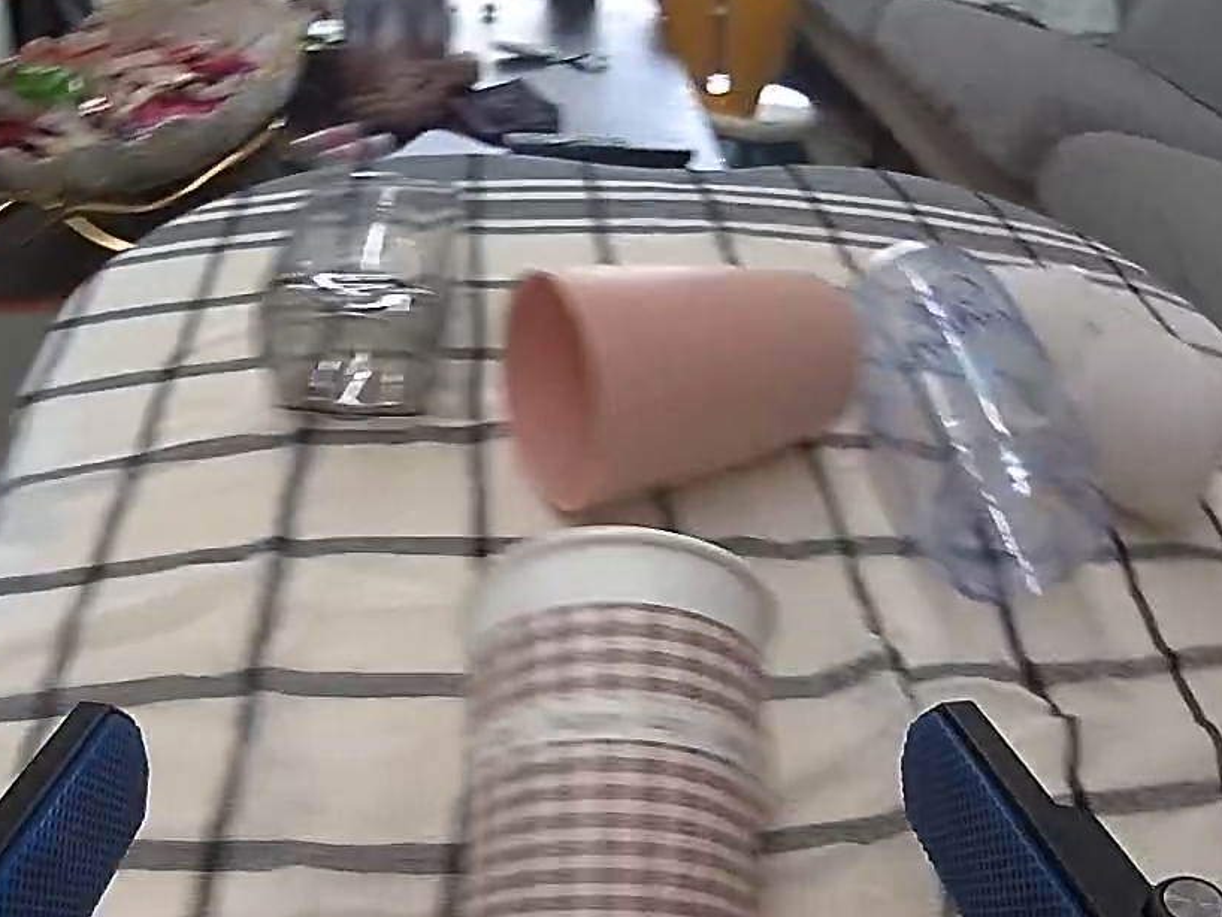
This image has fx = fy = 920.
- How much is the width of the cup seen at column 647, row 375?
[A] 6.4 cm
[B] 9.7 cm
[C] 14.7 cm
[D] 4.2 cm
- A
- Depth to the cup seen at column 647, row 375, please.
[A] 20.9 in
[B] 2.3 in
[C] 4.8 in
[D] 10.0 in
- D
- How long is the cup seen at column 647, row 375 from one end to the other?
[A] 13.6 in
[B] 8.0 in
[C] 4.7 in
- C
